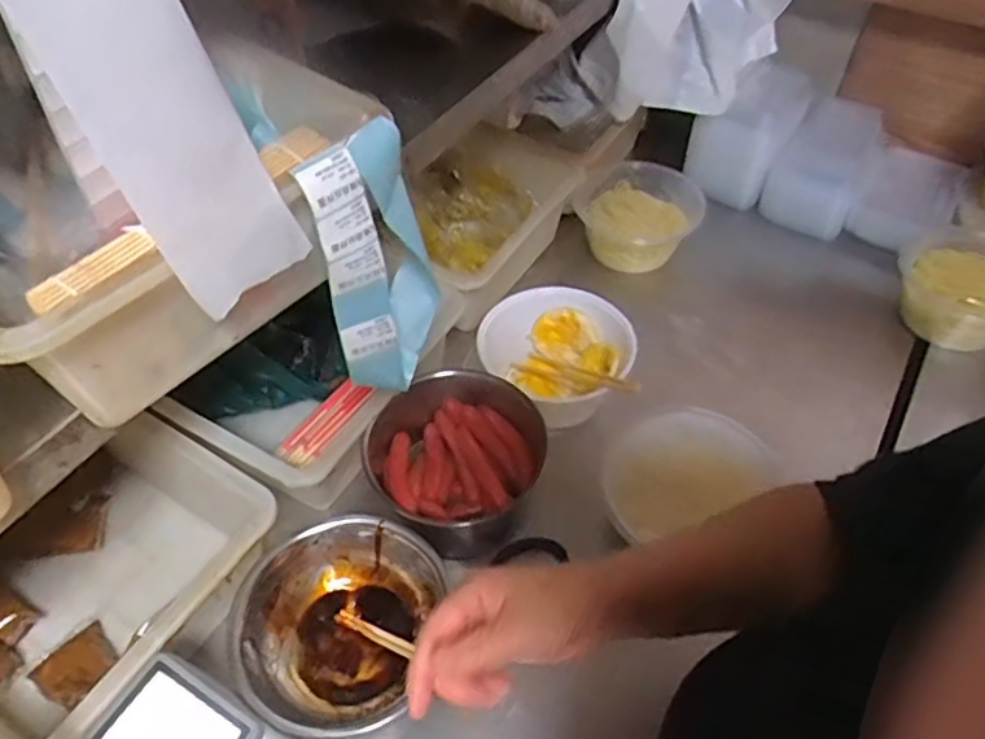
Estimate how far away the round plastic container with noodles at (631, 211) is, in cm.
97.6
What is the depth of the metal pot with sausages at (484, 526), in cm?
73.2
